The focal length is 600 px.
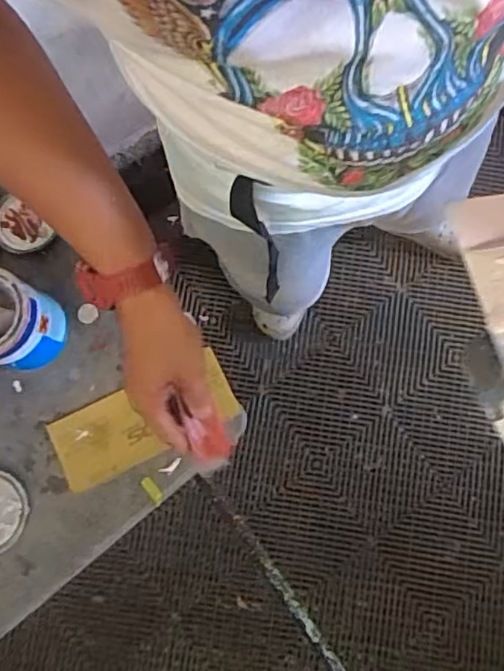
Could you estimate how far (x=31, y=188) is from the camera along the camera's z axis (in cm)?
41.3

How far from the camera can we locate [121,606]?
4.395ft

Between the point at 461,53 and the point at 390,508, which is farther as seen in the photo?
the point at 390,508

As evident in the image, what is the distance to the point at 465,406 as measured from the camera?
1344 millimetres

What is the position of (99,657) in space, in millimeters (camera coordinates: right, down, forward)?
(-325, 687, 1333)

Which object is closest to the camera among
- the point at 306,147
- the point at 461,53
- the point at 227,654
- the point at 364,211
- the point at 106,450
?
the point at 461,53

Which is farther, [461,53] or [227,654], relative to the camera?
[227,654]

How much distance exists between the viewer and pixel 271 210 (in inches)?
22.29

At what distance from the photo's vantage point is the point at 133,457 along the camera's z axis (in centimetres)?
75.8

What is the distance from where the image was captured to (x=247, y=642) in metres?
1.30

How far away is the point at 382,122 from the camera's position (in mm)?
340

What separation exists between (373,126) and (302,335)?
1086 millimetres

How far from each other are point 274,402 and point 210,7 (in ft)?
3.91

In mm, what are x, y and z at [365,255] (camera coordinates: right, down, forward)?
(274, -196, 1415)

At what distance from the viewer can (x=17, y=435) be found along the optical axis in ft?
2.57

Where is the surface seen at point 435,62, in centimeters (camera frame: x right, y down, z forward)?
(10.2, -15.1, 31.8)

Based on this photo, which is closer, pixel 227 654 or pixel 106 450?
pixel 106 450

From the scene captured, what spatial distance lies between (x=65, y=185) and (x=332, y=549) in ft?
3.67

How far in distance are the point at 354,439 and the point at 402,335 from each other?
0.26 m

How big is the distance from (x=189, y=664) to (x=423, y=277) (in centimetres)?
99.6

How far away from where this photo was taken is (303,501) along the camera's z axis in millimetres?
1359

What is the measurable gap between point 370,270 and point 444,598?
73.4 cm

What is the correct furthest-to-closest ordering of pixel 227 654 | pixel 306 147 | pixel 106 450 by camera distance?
pixel 227 654, pixel 106 450, pixel 306 147
